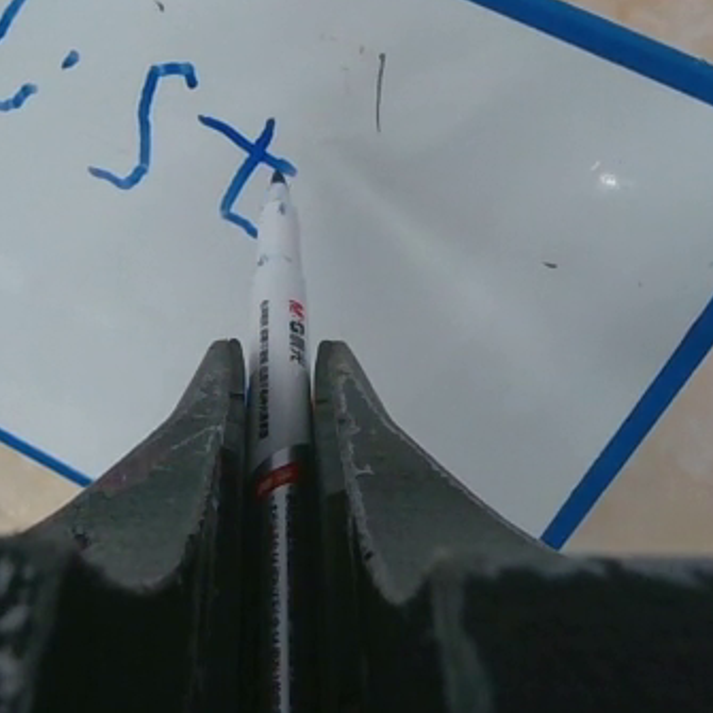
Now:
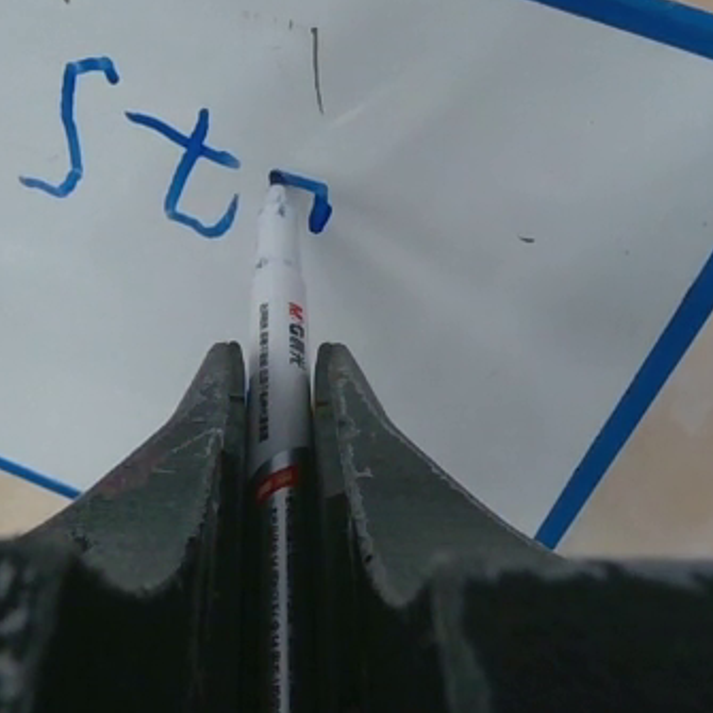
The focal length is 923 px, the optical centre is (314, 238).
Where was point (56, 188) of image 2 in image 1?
[122, 180]
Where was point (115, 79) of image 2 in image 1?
[194, 84]
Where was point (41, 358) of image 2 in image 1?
[91, 345]
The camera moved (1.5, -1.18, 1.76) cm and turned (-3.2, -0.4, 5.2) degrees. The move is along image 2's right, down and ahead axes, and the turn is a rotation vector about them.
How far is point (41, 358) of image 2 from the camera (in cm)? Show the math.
Match in image 1: (91, 345)
Lens distortion: small
Corrected for the turn = (91, 345) rotated by (3.2, 0.4, -5.2) degrees = (107, 312)
Disparity in x = 107 - 41 = 66 px
Pixels from centre = 107 - 314 = -207 px
Depth = (focal length · move right - pixels from centre · move ahead) / disparity = (923 · 1.5 - (-207) · 1.76) / 66 = (1384.5 - (-364.32)) / 66 = 1748.82 / 66 = 26.5 cm
